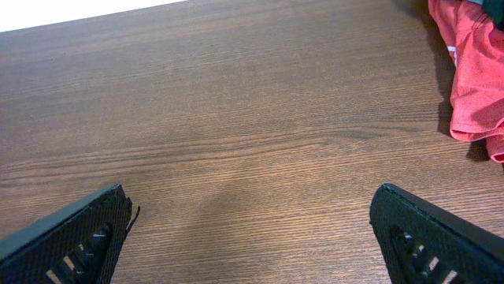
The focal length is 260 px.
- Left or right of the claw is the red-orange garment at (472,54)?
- Right
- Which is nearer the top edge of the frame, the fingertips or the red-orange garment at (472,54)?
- The red-orange garment at (472,54)
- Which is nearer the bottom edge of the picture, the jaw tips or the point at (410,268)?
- The point at (410,268)
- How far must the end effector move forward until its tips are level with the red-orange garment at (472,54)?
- 243 millimetres
